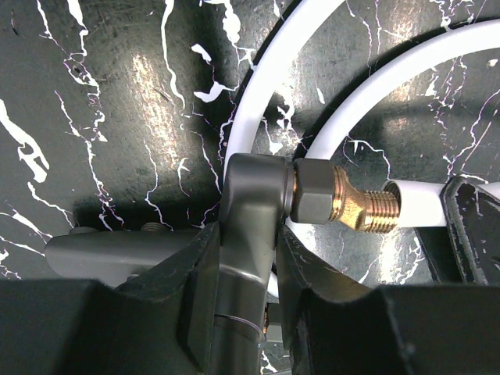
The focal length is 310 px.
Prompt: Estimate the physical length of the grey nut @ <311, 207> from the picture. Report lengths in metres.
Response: 0.027 m.

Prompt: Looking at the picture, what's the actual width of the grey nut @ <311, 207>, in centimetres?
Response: 1.5 cm.

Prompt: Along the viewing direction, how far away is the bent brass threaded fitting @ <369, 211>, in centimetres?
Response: 13.2 cm.

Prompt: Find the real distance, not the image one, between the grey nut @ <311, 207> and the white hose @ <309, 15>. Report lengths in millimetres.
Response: 90 mm.

